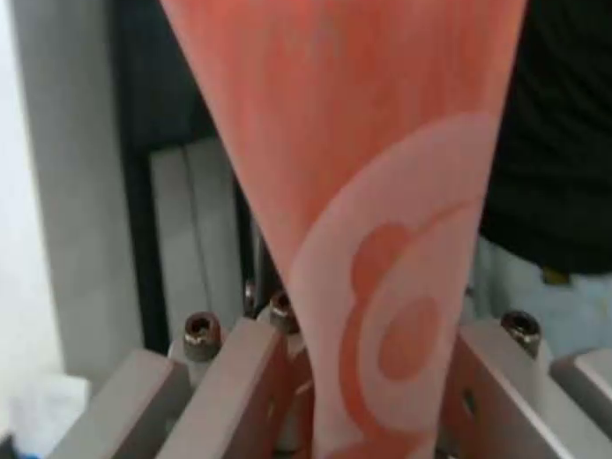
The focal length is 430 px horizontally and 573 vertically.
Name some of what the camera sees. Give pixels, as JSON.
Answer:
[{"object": "red drink cup", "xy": [361, 154]}]

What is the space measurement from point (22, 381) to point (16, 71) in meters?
0.397

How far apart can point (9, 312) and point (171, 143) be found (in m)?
0.366

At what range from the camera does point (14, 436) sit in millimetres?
652

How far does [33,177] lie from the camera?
0.658 meters

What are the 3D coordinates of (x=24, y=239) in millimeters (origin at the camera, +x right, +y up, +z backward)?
(-457, -13, -680)

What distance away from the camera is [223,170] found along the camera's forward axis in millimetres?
1144

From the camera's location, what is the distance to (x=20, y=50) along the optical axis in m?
0.634

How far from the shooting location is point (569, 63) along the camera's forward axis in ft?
2.473

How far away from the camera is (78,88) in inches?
28.97

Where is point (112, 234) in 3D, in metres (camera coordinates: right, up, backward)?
(-0.373, -0.007, -0.817)

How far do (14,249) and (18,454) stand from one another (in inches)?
9.43

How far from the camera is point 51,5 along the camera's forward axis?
681 mm

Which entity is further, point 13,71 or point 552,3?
point 552,3

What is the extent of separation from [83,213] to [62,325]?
0.148m

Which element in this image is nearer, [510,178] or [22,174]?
[22,174]

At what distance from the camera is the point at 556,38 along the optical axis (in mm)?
761

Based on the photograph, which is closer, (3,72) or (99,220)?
(3,72)
